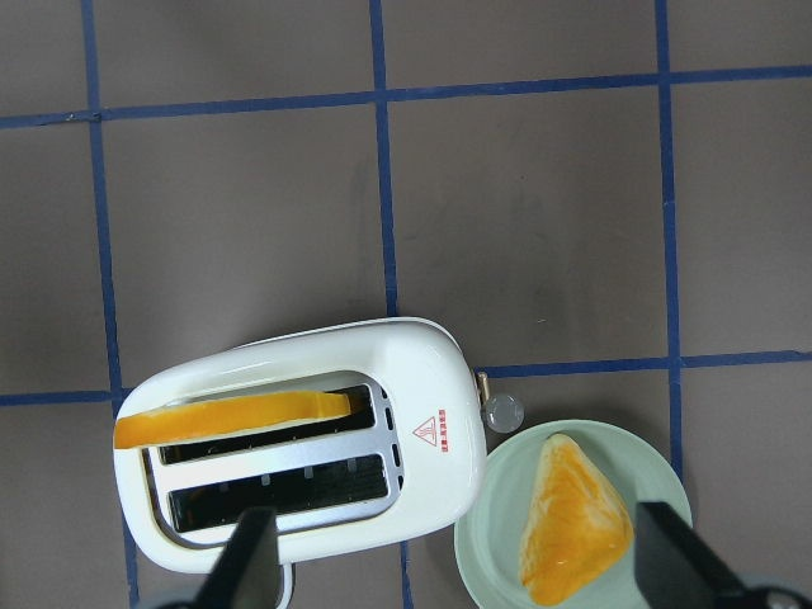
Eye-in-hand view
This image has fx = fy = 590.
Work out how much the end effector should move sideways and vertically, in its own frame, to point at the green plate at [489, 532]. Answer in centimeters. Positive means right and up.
5.7, -17.4
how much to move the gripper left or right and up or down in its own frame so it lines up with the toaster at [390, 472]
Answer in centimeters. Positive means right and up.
-2.4, -5.8
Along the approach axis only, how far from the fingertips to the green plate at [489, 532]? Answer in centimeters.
34.0
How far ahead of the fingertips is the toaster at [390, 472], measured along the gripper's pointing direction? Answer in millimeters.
184
